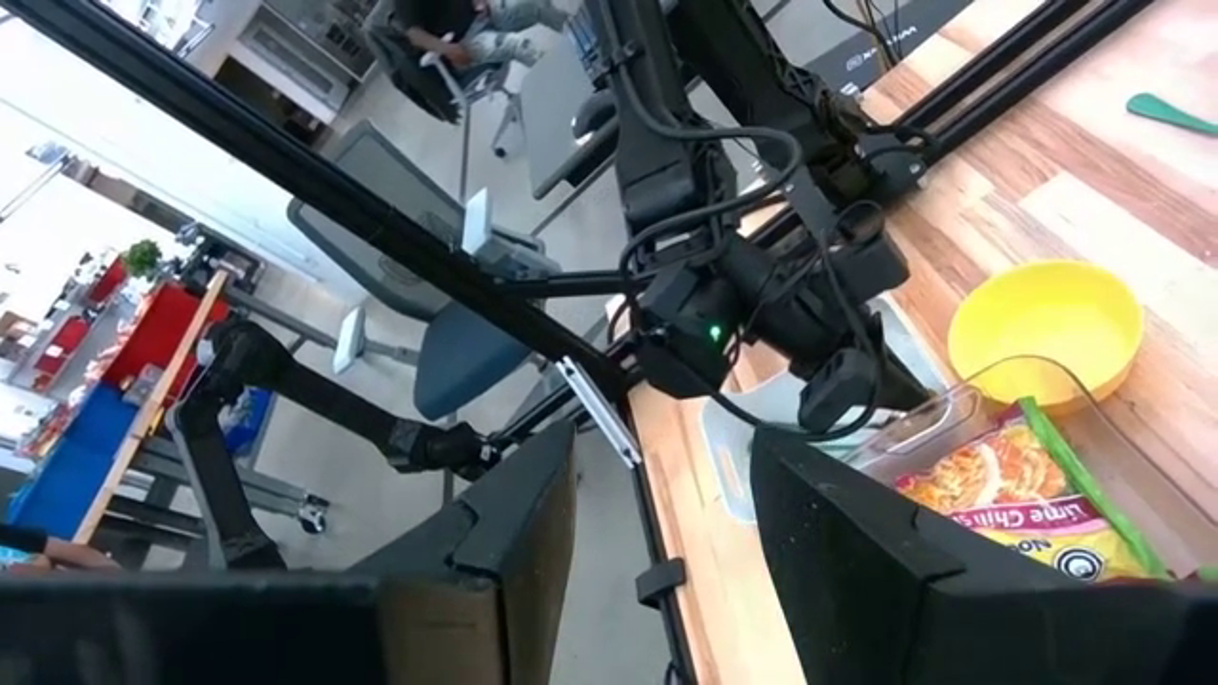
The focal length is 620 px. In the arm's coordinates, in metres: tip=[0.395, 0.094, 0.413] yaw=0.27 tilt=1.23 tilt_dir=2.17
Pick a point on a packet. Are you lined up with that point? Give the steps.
Packet: pixel (1013, 486)
Spot straight below the gripper: below the picture
Offset right in the picture ≈ 0.011 m
Offset up in the picture ≈ 0.127 m
Picture right, in the arm's axes = (cos(yaw), sin(yaw)) = (cos(0.27), sin(0.27)) = (0.964, 0.267)
Picture up, in the arm's axes = (-sin(yaw), cos(yaw)) = (-0.267, 0.964)
Move = offset right × picture right + offset up × picture up = 0.011 × (0.964, 0.267) + 0.127 × (-0.267, 0.964) = (-0.023, 0.125) m
New position = tip + move = (0.395, 0.094) + (-0.023, 0.125) = (0.372, 0.219) m
Length of the move = √((-0.023)² + 0.125²) = 0.127 m
Lined up (within 0.02 m)? 0.127 ≥ 0.02, so no
